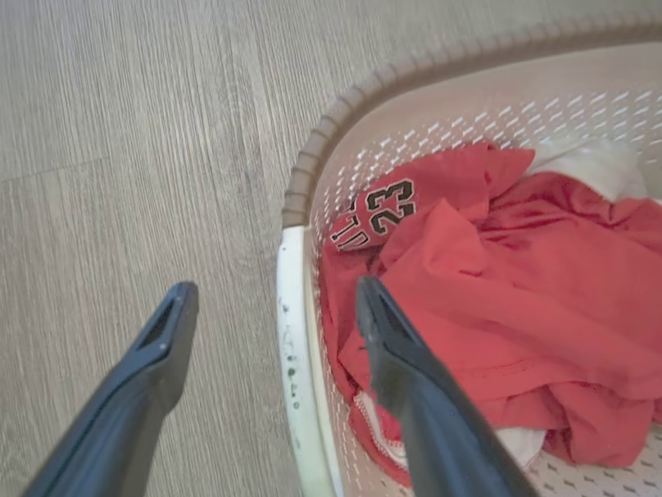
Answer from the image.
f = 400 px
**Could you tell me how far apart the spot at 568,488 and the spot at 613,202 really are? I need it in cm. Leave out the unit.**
18.3

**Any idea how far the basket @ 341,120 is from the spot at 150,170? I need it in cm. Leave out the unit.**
21.6

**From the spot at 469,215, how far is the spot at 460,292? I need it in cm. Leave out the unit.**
5.3

